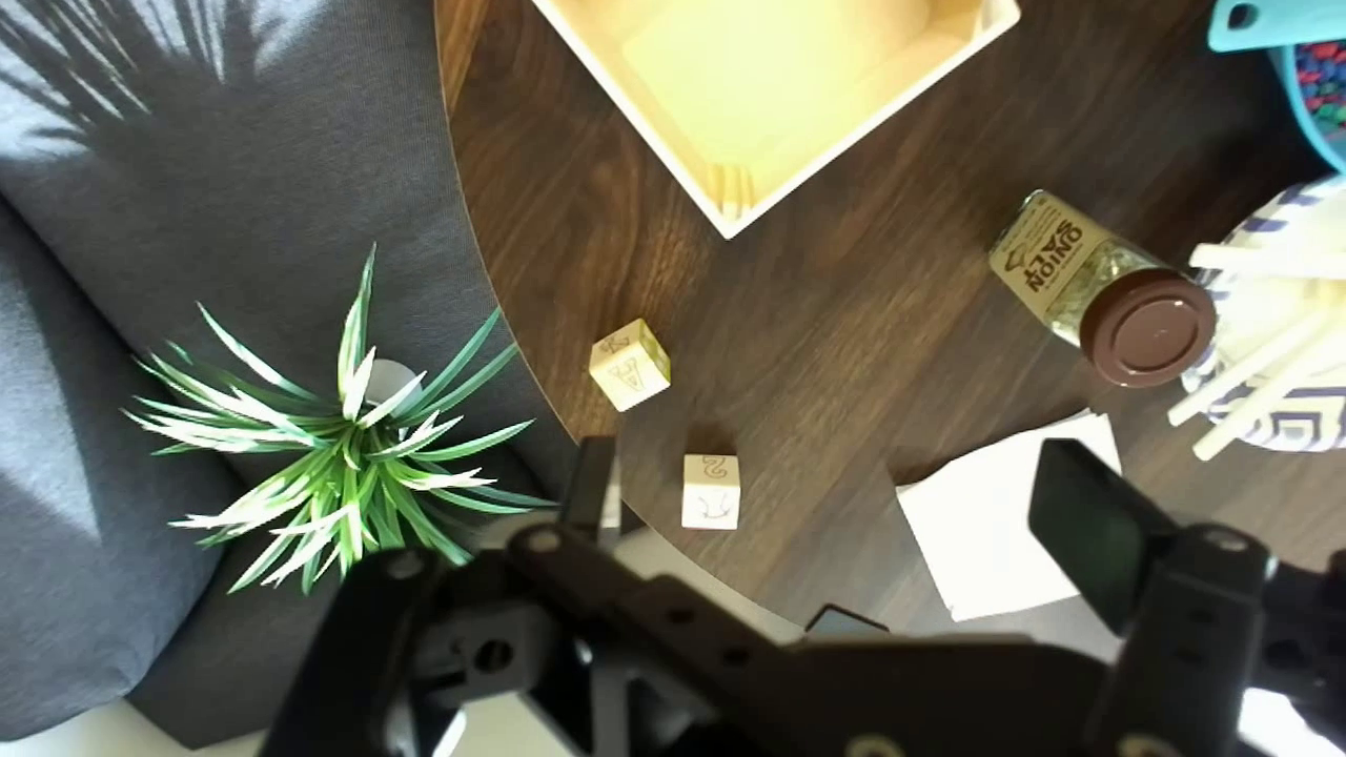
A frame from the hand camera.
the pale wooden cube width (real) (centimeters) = 3
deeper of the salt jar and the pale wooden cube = pale wooden cube
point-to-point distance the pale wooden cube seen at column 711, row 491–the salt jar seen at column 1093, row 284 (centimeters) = 21
